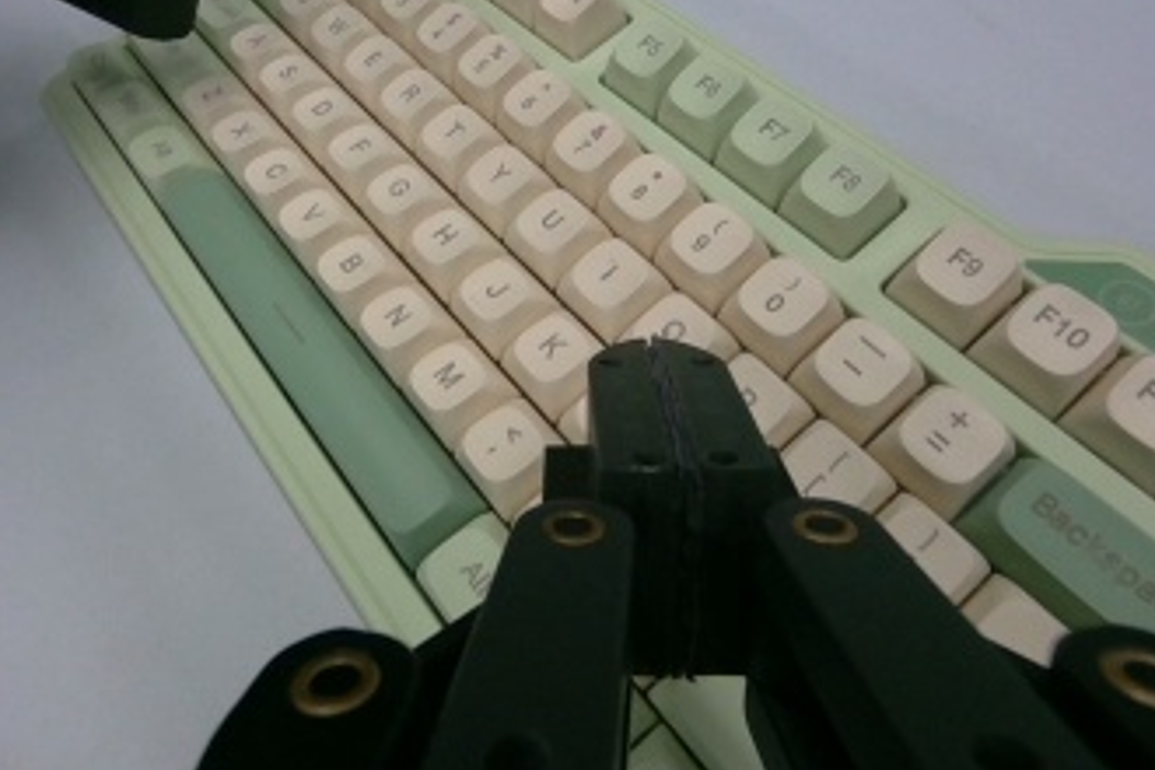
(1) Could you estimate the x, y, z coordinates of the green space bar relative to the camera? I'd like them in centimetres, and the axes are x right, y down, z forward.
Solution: -3.4, 2.1, 14.3
